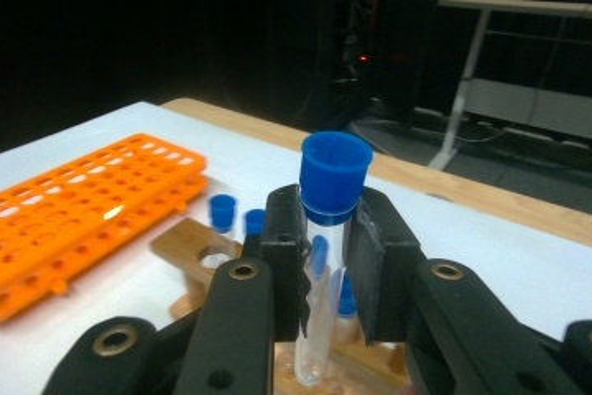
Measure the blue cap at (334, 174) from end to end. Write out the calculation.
True span ≈ 1.9 cm
Opposite edges: (330, 223), (339, 131)
Span in pixels = √((339 − 330)² + (223 − 131)²) = 92 px
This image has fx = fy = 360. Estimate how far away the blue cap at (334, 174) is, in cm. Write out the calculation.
Distance from the camera = focal length × true span / span in pixels = 360 × 1.9 / 92 = 7.4 cm
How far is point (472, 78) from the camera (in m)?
1.530
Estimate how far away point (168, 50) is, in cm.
153.1
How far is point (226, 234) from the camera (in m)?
0.215
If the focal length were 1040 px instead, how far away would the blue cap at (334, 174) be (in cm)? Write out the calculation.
Distance from the camera = focal length × true span / span in pixels = 1040 × 1.9 / 92 = 21.5 cm
